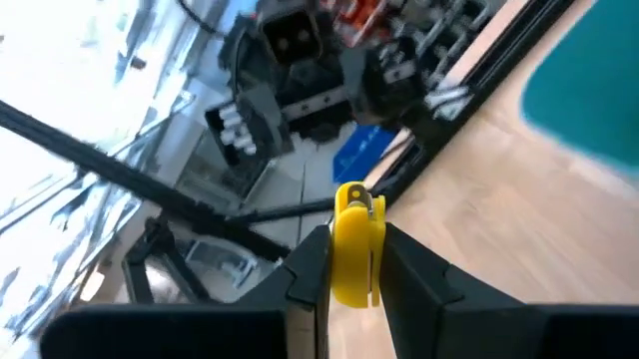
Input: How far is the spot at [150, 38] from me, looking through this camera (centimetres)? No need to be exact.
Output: 380
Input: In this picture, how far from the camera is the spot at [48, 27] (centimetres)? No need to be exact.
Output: 278
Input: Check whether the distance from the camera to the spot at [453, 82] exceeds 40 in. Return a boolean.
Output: false
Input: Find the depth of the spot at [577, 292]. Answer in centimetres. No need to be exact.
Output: 26
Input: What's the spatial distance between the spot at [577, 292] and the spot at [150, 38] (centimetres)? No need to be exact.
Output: 456
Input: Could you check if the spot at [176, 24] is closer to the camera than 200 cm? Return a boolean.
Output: false
